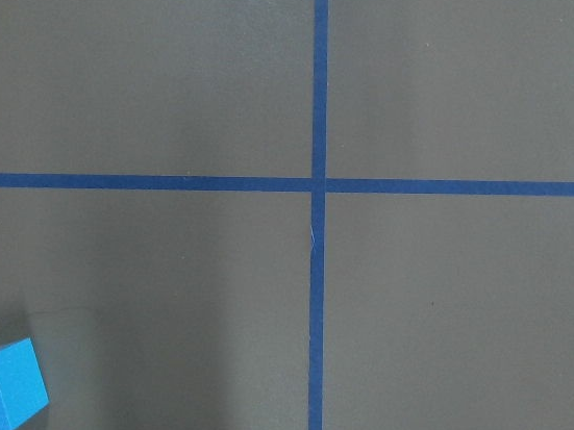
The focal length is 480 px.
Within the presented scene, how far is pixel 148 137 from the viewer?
347 mm

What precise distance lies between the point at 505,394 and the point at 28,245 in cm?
36.6

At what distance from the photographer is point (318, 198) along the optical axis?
0.35m

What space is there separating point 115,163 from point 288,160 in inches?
4.92

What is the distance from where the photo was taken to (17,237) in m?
0.34

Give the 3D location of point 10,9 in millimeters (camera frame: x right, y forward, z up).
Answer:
(-199, 344, 148)

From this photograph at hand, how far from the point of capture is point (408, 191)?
354 mm

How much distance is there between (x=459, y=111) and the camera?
1.168ft

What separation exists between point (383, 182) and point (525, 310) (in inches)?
5.62

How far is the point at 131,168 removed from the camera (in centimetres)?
34.7

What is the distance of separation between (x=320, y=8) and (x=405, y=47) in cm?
6.9

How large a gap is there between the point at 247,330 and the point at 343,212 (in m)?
0.11

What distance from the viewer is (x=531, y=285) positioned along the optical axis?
0.36 m

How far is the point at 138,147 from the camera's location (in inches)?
13.67

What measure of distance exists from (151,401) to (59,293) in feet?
0.34

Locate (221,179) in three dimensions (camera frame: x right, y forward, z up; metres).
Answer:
(-0.048, 0.349, 0.026)

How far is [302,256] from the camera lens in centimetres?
35.1

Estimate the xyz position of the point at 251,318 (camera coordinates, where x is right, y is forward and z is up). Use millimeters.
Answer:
(-26, 350, -75)
